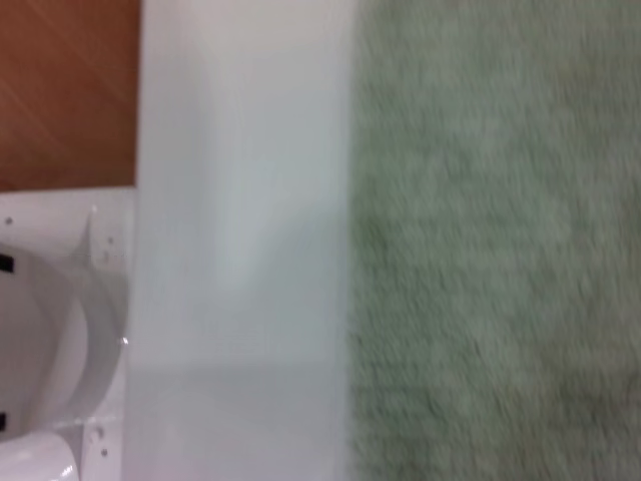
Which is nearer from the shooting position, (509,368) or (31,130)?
(509,368)

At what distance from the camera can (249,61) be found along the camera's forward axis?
24.5 centimetres

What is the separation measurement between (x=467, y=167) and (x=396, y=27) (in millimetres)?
62

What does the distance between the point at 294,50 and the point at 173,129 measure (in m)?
0.058

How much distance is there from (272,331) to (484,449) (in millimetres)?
88

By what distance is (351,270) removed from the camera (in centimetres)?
23.1

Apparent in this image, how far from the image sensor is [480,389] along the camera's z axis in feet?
0.731

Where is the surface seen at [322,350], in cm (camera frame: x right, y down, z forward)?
(-0.2, 4.1, 22.9)

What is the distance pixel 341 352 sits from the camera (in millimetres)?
228

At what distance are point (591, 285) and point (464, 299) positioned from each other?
0.151 ft

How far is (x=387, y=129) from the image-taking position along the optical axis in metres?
0.236

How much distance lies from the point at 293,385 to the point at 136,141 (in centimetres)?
11.7

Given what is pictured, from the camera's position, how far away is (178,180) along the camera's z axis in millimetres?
241

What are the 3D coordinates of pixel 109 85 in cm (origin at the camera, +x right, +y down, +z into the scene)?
(-9.1, -6.6, 25.6)

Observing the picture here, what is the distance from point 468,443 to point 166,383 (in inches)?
4.50

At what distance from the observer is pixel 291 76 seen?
0.795ft

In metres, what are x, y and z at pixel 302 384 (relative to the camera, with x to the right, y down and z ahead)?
(-0.009, 0.053, 0.228)

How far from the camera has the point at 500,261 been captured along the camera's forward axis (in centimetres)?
22.7

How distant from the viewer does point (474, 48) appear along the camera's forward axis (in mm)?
237
